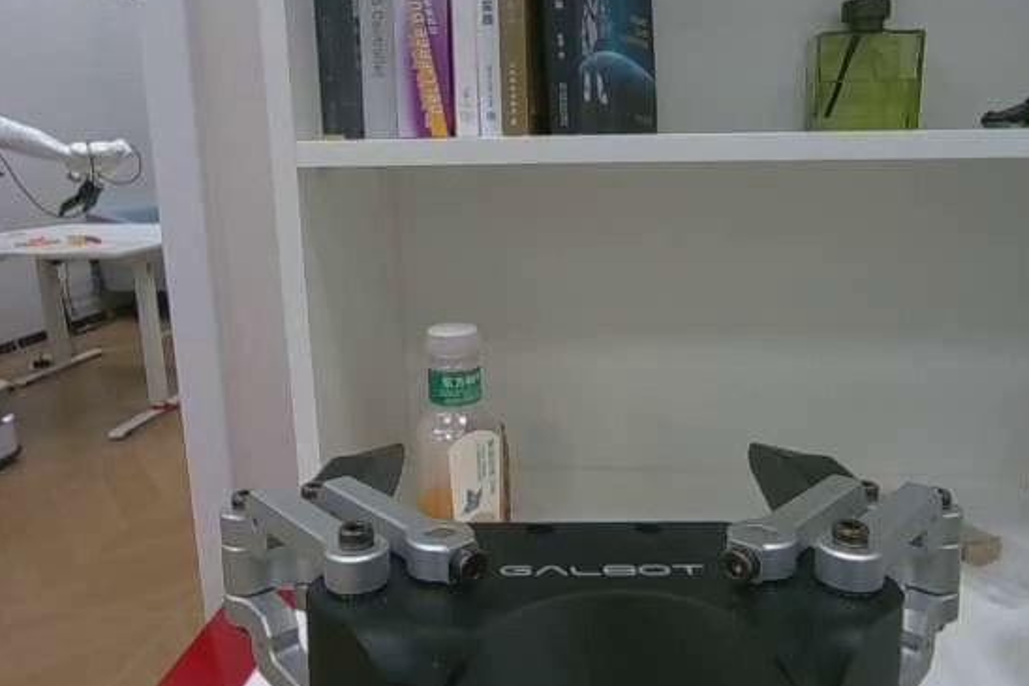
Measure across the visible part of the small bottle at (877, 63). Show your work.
True size ≈ 9.4 cm
Edges: (812, 63), (922, 63)
Size in the image = 922 − 812 = 110 px
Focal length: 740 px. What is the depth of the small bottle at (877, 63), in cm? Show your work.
Depth = focal length × true size ÷ size in the image = 740 × 9.4 ÷ 110 = 63.2 cm
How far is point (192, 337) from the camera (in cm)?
80.3
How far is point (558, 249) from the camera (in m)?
0.75
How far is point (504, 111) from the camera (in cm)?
53.0
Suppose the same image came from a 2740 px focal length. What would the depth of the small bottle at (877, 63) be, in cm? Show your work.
Depth = focal length × true size ÷ size in the image = 2740 × 9.4 ÷ 110 = 234.1 cm
